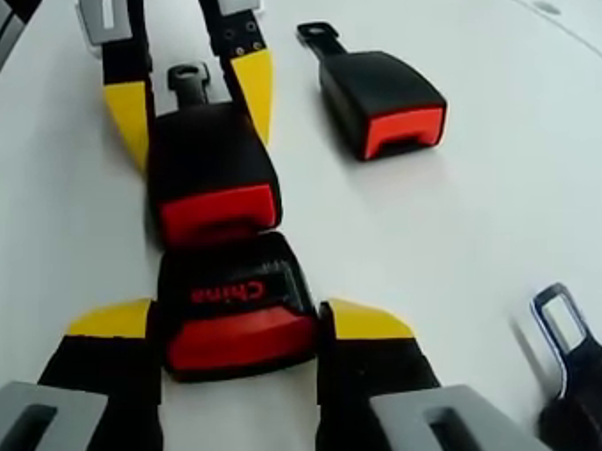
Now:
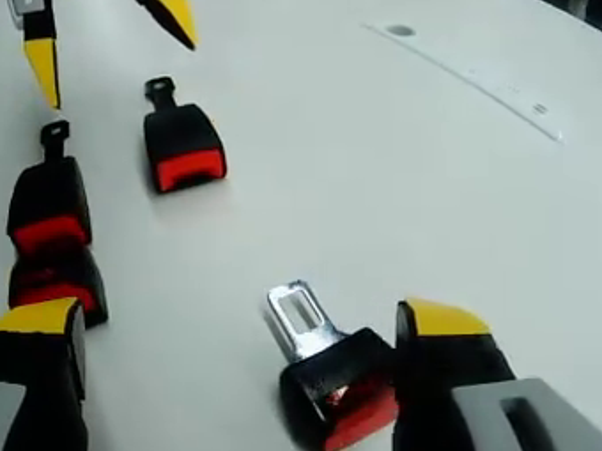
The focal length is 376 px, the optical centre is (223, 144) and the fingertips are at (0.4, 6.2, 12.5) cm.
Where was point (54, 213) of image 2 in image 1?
[227, 183]
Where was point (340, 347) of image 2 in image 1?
out of view
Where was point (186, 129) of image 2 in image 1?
[391, 80]
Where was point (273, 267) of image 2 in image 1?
[514, 263]
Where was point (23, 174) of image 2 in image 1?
[156, 125]
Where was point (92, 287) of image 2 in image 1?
[299, 280]
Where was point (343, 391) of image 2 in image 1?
out of view
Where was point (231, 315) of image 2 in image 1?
[478, 321]
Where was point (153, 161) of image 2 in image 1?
[358, 118]
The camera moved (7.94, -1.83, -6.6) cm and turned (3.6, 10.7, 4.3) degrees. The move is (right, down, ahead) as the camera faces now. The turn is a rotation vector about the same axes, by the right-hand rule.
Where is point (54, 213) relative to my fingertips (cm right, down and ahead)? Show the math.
In image 1: (227, 183)
Lens distortion: too large to triangulate
Depth: about 20.6 cm
Right of the camera: about -10.2 cm
Down from the camera: about 4.1 cm
Offset = (right, down, depth) - fingertips = (-10.2, 4.1, 20.6) - (0.4, 6.2, 12.5) = (-10.6, -2.1, 8.1) cm
Between the fingers? no
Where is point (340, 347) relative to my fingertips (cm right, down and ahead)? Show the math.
In image 1: out of view, so can't triangulate
Depth: about 14.1 cm
Right of the camera: about 5.1 cm
Down from the camera: about 8.9 cm
Offset = (right, down, depth) - fingertips = (5.1, 8.9, 14.1) - (0.4, 6.2, 12.5) = (4.7, 2.7, 1.6) cm
Between the fingers? no
